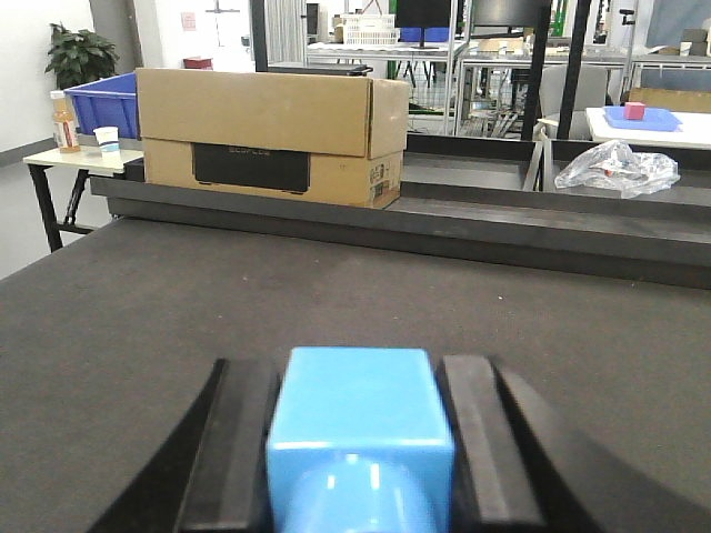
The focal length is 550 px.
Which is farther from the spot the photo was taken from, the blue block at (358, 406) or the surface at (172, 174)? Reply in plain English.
The surface at (172, 174), I'd say.

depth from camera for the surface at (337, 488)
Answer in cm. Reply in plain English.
I'd say 8.0 cm.

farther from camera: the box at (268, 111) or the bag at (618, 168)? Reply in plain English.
The bag sits farther back.

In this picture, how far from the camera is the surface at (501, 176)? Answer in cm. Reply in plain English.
152.6 cm from the camera.

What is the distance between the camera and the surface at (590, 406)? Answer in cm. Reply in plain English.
It's 61.0 cm away.

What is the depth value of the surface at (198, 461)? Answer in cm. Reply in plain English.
Looks like 8.3 cm.

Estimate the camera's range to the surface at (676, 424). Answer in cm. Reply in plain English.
Its depth is about 58.4 cm.

